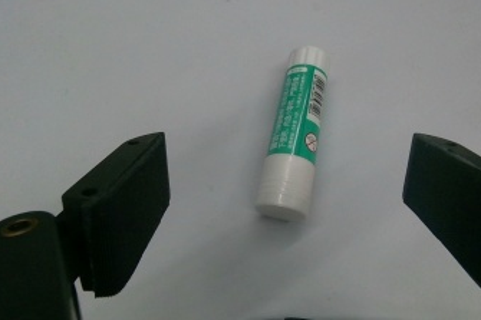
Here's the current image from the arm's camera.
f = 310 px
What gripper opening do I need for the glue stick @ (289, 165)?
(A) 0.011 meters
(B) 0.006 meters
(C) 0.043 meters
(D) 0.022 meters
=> (D) 0.022 meters
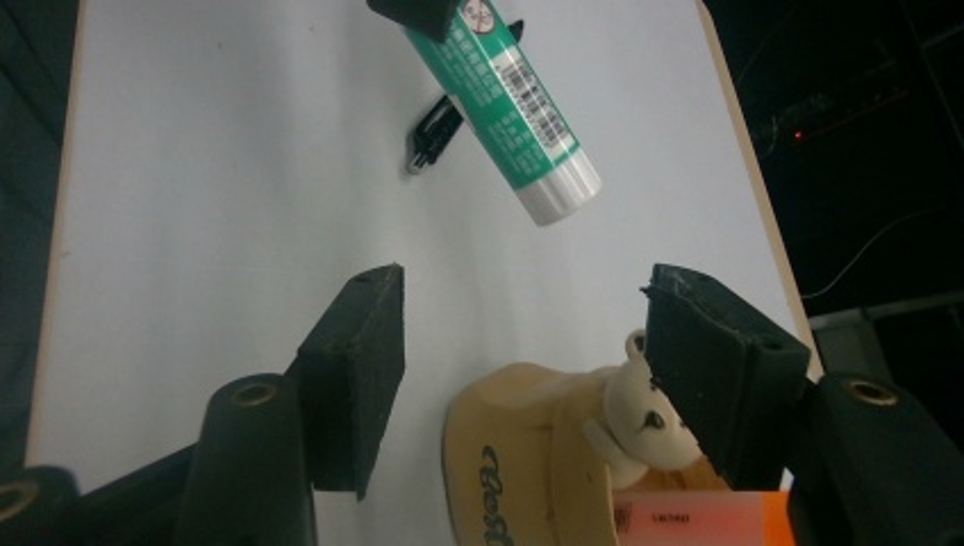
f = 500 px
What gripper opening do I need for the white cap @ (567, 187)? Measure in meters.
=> 0.013 meters
